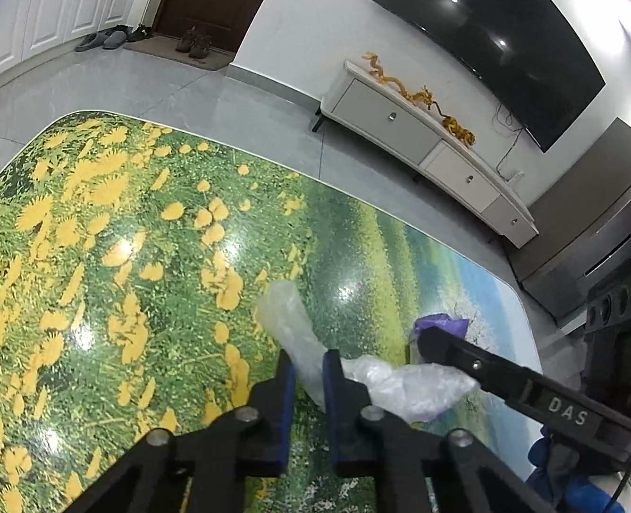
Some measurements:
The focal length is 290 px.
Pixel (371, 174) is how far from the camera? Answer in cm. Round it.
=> 150 centimetres, roughly.
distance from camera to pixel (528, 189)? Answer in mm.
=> 1859 millimetres or so.
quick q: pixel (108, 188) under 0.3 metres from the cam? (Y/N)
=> Y
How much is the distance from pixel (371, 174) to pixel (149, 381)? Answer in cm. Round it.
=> Looks like 153 centimetres.
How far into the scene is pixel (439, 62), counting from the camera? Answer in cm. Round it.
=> Roughly 132 centimetres from the viewpoint.
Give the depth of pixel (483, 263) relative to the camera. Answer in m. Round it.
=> The camera is 1.68 metres from pixel (483, 263).
